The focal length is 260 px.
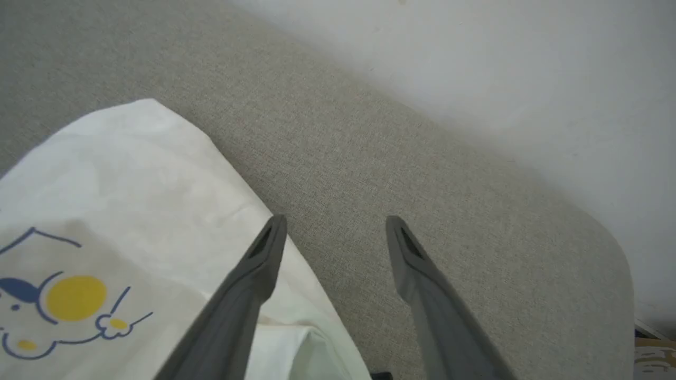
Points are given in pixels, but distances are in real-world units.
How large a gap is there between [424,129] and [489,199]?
0.354ft

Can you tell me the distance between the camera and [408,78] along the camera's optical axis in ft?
1.266

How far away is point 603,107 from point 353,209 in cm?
32.2

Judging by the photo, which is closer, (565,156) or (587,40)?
(587,40)

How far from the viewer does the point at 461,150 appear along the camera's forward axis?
1.010ft

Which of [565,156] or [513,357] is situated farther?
[565,156]

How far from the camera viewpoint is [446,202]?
26.9 centimetres

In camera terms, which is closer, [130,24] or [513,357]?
[513,357]

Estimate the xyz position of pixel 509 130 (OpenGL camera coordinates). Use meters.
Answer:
(0.255, 0.084, -0.374)

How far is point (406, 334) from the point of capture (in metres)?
0.206

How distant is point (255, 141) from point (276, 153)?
2.3 centimetres

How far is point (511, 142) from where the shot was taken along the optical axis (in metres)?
0.389

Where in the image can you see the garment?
[132,174]

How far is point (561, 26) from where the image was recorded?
252 millimetres

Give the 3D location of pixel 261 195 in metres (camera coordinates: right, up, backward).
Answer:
(-0.062, -0.006, -0.221)

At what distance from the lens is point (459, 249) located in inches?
9.83

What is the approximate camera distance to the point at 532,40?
274mm

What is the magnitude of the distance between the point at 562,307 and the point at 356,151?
265 millimetres
